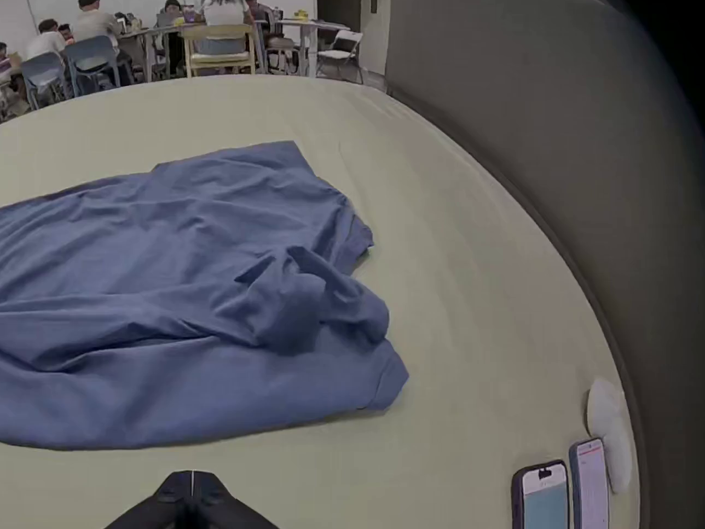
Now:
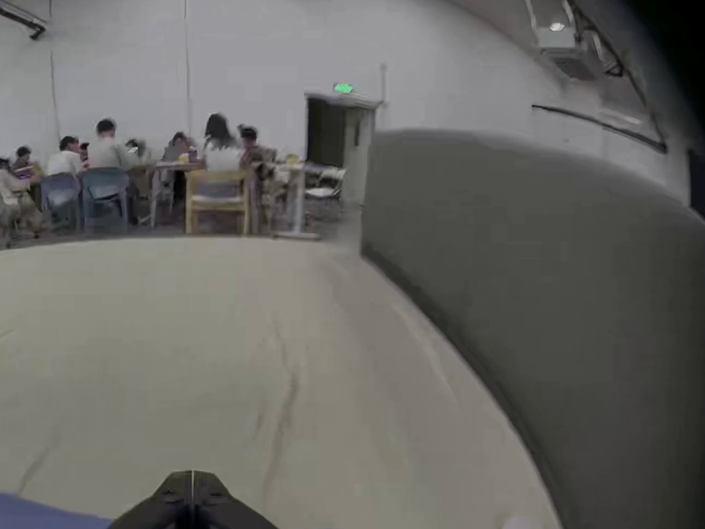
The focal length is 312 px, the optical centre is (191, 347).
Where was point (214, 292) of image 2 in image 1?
[221, 110]
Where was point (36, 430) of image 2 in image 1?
[4, 260]
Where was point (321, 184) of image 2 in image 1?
[336, 47]
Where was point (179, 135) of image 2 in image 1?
[172, 2]
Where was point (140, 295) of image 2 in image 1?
[133, 122]
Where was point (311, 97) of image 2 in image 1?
out of view
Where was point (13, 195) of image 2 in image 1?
out of view
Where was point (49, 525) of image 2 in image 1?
[8, 366]
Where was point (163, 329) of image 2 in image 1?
[161, 141]
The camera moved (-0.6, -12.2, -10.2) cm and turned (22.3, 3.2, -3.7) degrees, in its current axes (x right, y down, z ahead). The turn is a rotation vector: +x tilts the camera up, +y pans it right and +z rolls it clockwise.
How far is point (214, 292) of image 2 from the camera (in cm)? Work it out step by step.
Same point in image 1: (221, 110)
Lens distortion: too large to triangulate
Estimated depth ~ 82.1 cm
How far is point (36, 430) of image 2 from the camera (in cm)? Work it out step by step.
Same point in image 1: (4, 260)
Lens distortion: too large to triangulate
Estimated depth ~ 44.7 cm
